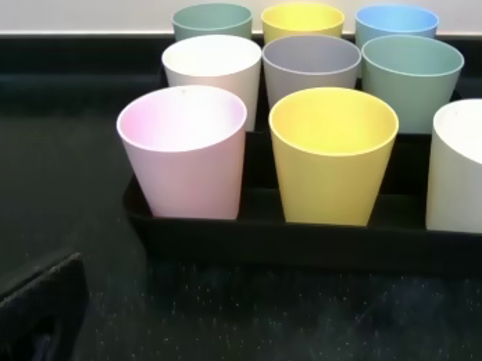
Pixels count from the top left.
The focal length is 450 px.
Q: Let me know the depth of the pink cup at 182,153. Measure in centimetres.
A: 25
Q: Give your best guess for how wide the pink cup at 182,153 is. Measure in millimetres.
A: 70
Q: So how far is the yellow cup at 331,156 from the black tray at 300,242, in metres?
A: 0.06
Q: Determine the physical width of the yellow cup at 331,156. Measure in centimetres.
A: 7
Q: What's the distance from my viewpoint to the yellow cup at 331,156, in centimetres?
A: 24
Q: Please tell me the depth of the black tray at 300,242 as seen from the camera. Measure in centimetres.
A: 27
